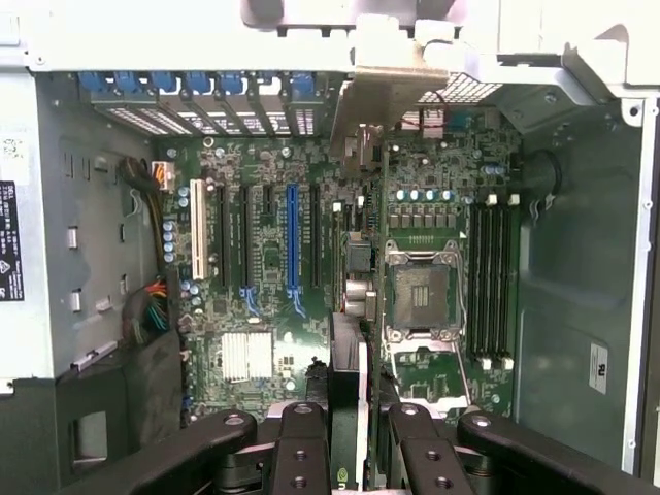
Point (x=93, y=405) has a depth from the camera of 0.24 m.
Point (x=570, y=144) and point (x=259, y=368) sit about 0.31 m from each other.
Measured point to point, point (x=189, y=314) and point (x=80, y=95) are 0.20 m apart.
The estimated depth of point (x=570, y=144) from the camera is 0.29 m.
